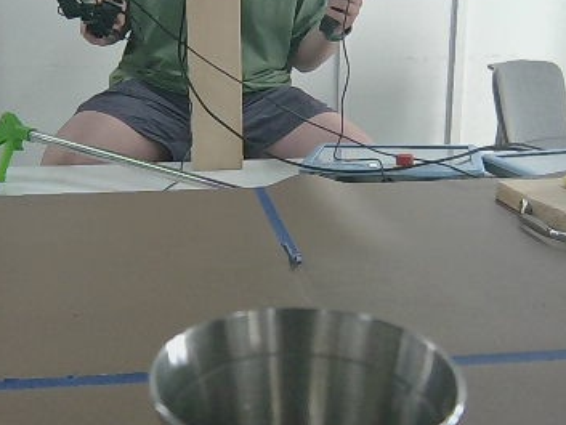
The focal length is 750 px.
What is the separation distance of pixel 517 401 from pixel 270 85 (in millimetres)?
1436

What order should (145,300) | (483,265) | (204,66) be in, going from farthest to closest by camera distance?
(204,66) → (483,265) → (145,300)

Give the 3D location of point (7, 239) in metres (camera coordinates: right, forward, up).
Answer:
(-0.221, 0.586, -0.022)

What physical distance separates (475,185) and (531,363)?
1.326ft

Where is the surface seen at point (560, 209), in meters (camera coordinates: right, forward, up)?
(0.219, 0.605, 0.003)

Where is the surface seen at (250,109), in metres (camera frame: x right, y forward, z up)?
(-0.072, 1.653, 0.229)

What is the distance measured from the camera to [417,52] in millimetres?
2730

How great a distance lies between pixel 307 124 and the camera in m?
1.602

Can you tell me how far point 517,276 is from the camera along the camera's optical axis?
0.503 meters

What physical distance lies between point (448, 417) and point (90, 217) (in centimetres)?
51.8

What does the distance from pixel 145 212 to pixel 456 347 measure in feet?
1.151

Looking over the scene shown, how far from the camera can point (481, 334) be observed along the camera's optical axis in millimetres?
415

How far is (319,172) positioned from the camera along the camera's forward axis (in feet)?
4.049

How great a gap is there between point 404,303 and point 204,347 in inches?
10.41

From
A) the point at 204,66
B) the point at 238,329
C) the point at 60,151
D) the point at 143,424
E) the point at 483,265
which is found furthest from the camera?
the point at 60,151

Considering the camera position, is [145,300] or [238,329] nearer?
[238,329]

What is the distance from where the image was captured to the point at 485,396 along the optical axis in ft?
1.136

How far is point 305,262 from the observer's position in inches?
20.96

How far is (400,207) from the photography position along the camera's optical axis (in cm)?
67.6

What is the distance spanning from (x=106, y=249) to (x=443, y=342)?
10.78 inches

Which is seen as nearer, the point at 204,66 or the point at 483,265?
the point at 483,265

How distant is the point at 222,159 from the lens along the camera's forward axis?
4.416 ft

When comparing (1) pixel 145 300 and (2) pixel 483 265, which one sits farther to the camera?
(2) pixel 483 265
